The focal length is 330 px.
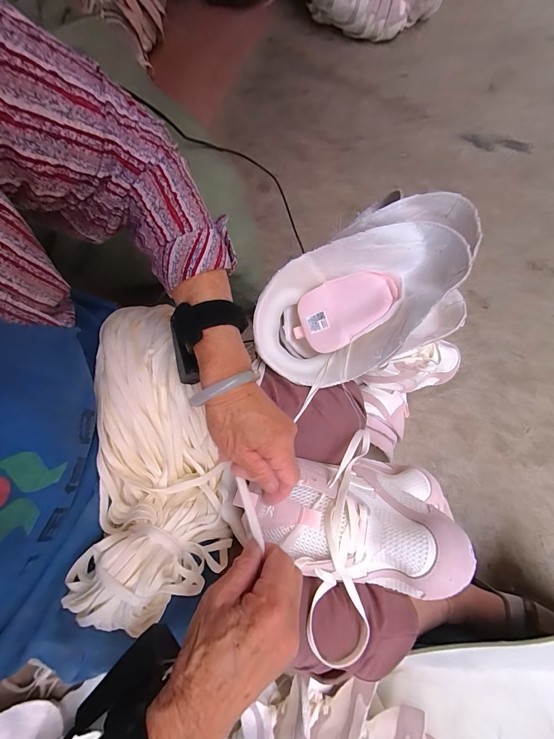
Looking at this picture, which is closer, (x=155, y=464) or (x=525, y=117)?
(x=155, y=464)

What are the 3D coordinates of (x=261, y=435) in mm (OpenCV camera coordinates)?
(-13, 55, 263)

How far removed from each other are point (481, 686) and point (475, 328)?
73.5cm

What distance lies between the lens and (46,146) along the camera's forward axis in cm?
20.6

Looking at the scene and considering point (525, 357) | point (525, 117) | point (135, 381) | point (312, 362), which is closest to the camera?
point (135, 381)

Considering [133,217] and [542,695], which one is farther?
[542,695]

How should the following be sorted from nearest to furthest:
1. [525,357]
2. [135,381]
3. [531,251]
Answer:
[135,381]
[525,357]
[531,251]

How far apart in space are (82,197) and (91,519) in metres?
0.287

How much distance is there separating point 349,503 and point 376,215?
309 millimetres

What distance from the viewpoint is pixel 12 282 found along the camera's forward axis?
21.3cm

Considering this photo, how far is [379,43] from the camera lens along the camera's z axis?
120.7 centimetres

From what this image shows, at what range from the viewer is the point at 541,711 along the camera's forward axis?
0.554m

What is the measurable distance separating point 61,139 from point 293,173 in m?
0.964

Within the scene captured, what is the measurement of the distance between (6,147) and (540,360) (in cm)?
98.9

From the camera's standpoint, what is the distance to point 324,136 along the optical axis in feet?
3.503

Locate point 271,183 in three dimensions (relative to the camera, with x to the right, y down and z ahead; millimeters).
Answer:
(-15, -548, 997)

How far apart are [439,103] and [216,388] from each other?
3.968 ft

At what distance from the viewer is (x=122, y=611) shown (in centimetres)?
26.5

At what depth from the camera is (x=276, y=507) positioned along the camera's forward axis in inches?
12.03

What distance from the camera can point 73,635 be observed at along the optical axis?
0.986 ft

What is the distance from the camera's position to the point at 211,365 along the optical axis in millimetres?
268

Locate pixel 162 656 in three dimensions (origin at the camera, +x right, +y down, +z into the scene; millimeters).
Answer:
(-83, 211, 229)
